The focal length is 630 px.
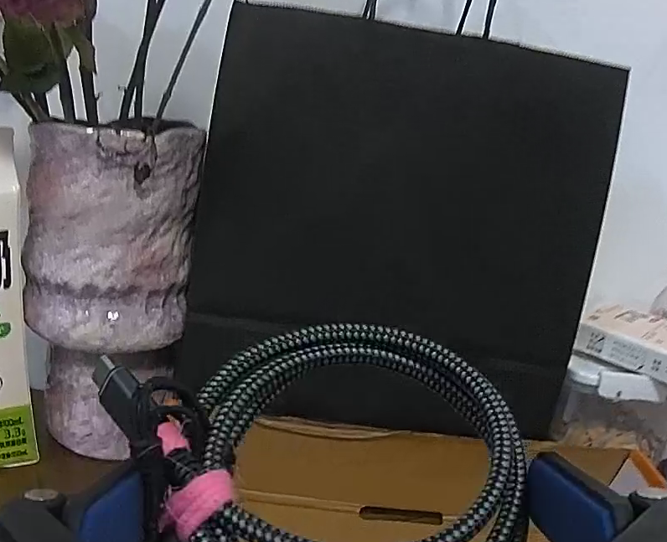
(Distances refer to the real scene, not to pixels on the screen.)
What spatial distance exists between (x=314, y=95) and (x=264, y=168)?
5.3 centimetres

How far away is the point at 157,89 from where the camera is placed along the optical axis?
45.9cm

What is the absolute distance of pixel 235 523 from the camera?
12.2 centimetres

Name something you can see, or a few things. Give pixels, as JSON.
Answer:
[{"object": "pink tie", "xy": [201, 503]}]

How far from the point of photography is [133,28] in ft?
1.502

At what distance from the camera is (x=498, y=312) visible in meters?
0.386

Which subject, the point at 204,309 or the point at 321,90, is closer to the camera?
the point at 321,90

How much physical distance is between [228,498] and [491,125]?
0.971ft

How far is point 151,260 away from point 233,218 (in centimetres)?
6.0

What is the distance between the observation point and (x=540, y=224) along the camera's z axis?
370 millimetres

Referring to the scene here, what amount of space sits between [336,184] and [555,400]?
0.204m

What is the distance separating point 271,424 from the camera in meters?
0.394

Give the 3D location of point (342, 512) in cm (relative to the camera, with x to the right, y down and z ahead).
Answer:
(0.6, 16.6, 40.8)

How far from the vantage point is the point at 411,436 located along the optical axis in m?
0.396

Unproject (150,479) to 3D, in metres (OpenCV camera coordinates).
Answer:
(-0.040, 0.045, 0.126)

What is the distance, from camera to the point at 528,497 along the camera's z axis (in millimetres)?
134

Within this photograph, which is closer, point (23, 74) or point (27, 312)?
point (23, 74)
